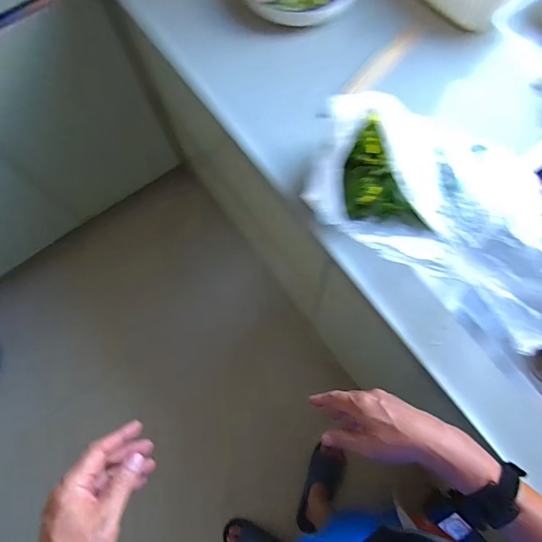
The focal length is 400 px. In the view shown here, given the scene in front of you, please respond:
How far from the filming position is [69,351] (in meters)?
1.619

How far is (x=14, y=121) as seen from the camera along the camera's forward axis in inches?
50.33

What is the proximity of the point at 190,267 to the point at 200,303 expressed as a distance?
15.7 cm

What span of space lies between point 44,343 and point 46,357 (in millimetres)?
52

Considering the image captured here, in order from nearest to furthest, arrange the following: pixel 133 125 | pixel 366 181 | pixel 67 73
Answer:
1. pixel 366 181
2. pixel 67 73
3. pixel 133 125

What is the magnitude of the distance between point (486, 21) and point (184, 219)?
1242 mm

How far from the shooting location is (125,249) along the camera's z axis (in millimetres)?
1695

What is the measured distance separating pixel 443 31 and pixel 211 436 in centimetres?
156.9

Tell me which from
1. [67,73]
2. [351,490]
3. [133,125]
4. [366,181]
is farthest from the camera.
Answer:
[133,125]

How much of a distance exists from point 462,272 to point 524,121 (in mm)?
507

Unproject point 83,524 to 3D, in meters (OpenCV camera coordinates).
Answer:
(-0.167, 0.231, 0.364)

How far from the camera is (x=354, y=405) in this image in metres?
0.447

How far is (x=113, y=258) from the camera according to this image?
1683 millimetres

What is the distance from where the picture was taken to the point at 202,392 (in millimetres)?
1681

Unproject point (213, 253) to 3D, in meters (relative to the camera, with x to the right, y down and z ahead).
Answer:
(-0.231, -0.062, 1.682)

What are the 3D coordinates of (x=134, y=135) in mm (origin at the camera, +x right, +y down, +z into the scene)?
(-488, -484, 1544)

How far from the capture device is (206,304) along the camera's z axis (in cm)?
170.0

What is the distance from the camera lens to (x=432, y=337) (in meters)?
0.571

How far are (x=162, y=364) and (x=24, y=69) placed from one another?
3.563 feet

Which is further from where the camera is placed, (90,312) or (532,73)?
(90,312)

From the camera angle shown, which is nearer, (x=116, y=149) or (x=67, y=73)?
(x=67, y=73)

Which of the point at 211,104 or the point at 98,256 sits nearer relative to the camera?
the point at 211,104

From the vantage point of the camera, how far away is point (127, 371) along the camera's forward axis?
167.4 cm
